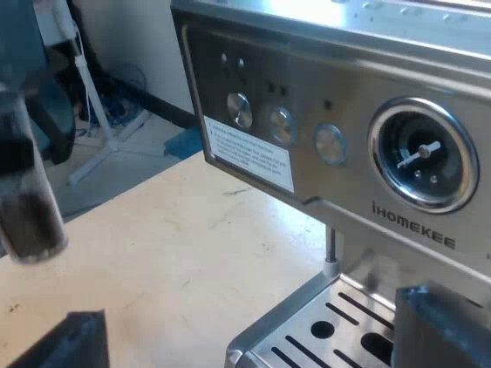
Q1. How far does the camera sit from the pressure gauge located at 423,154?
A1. About 19.6 cm

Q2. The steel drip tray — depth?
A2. About 40.4 cm

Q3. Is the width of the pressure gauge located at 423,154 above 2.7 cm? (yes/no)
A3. Yes

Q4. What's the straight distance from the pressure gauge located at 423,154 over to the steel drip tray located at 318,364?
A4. About 24.7 cm

